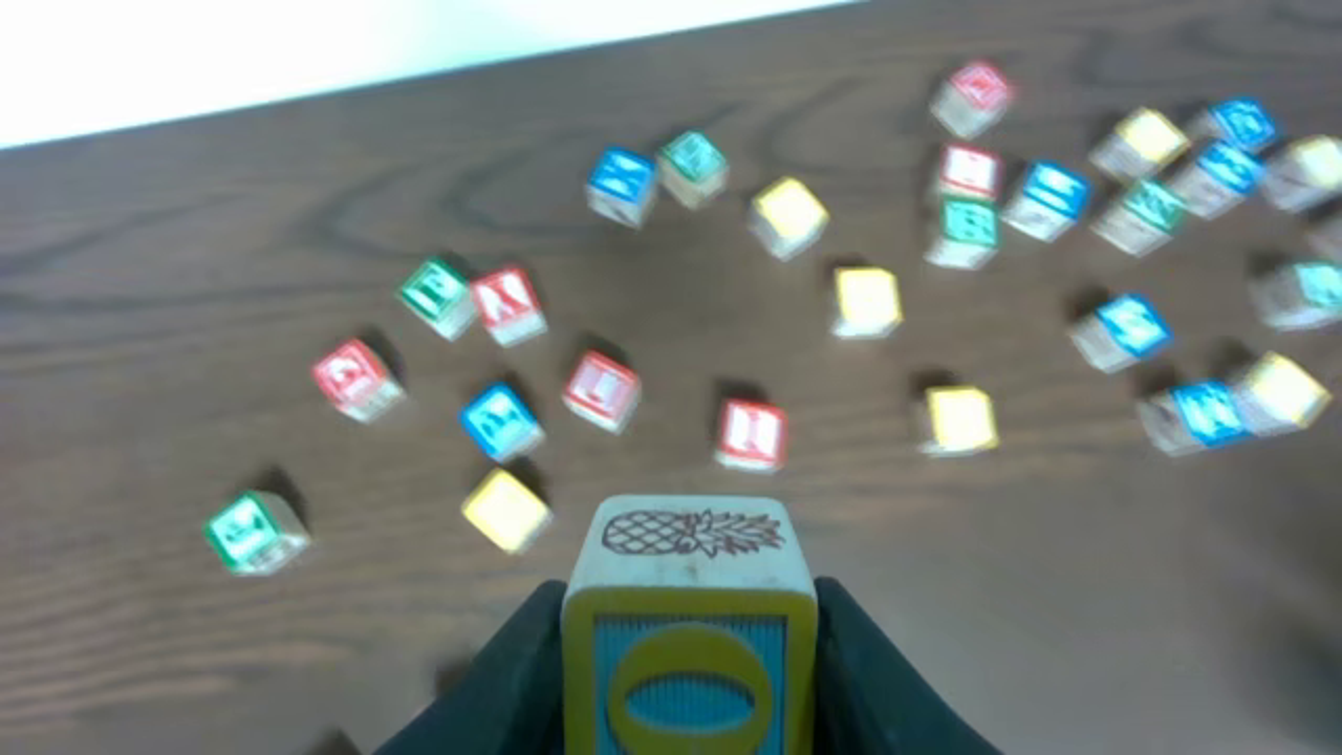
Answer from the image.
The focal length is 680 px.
the block at (506, 510) physical width = 3.9 cm
the block at (506, 510) depth from viewpoint = 35.2 cm
measured depth of the blue-lettered wooden cube at (693, 615) = 7.8 cm
